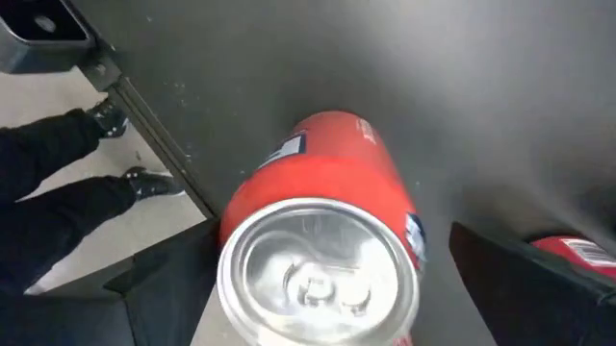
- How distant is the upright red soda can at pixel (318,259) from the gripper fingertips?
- Roughly 26mm.
